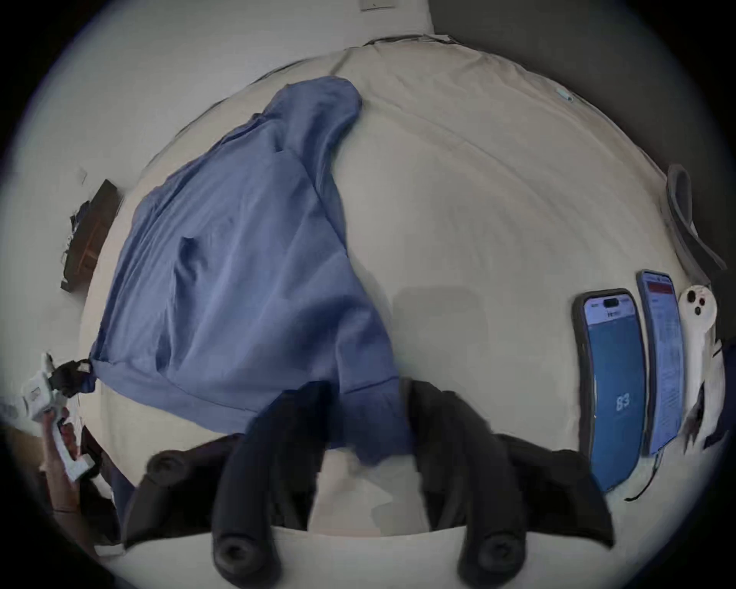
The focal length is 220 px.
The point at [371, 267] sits 14 cm from the camera.
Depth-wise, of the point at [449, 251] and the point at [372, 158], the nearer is the point at [449, 251].
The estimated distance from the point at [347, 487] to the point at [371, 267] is 15 cm.
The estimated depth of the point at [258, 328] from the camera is 13 cm.
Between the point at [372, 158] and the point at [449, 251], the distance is 12 cm.
